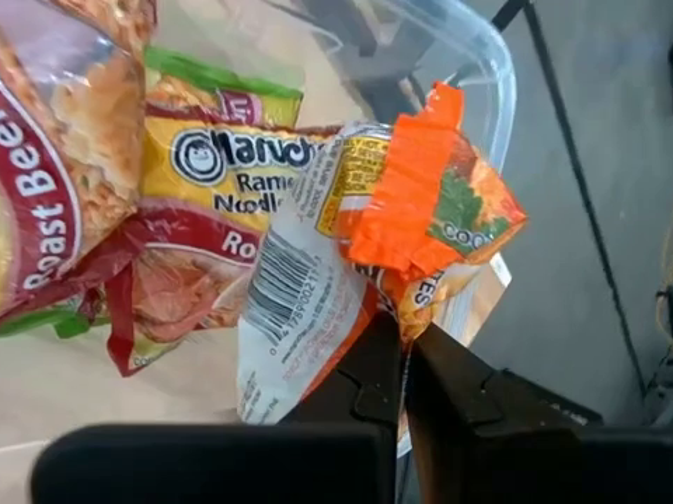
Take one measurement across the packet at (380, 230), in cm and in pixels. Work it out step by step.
True size: about 8.6 cm
Edge pixels: (237, 383), (466, 140)
Size in the image = sqrt((466 - 237)^2 + (383 - 140)^2) = 334 px
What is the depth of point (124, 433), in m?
0.035
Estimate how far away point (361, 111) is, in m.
0.333
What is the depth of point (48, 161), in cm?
13.4
